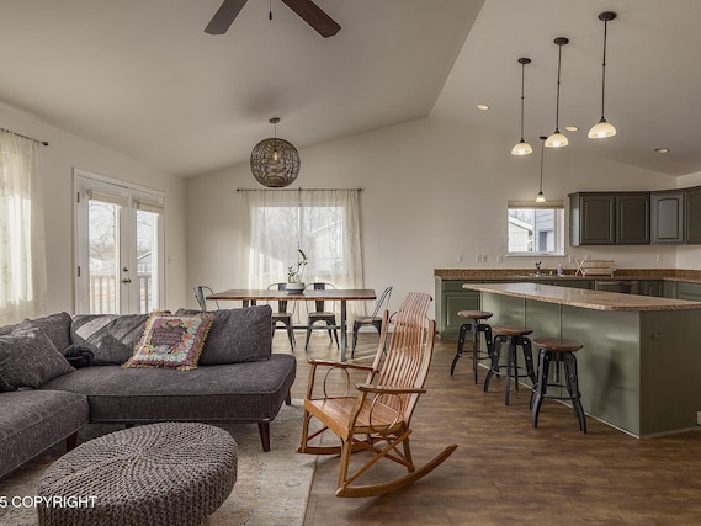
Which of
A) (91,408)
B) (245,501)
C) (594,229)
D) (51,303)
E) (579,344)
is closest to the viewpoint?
(245,501)

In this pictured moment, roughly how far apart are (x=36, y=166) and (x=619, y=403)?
4.97 meters

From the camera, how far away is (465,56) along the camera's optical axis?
16.0ft

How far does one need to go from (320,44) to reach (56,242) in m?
3.00

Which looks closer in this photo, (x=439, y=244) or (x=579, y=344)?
(x=579, y=344)

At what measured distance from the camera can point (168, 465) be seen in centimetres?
182

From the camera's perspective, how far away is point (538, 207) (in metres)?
7.02

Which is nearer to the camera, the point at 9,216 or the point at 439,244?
the point at 9,216

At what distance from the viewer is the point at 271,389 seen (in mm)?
2821

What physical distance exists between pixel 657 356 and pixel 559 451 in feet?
3.15

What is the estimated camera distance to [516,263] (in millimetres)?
7024

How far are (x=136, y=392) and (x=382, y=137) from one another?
5.42m

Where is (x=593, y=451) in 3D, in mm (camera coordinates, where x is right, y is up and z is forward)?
(1505, -1168, 2814)

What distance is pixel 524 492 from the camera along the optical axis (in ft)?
7.67

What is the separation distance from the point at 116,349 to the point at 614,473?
3325 mm

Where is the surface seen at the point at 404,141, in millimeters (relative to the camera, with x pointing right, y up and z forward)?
(841, 1891, 7072)

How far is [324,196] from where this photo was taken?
7.08 m

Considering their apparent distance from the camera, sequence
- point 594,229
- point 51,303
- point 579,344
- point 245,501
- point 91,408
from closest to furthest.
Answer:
1. point 245,501
2. point 91,408
3. point 579,344
4. point 51,303
5. point 594,229

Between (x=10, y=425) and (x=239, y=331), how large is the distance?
1.47 m

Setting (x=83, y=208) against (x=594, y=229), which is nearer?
(x=83, y=208)

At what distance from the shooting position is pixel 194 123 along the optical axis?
509 cm

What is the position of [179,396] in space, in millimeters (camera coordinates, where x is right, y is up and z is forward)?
(-1036, -805, 2779)

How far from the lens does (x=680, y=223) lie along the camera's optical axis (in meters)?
6.23
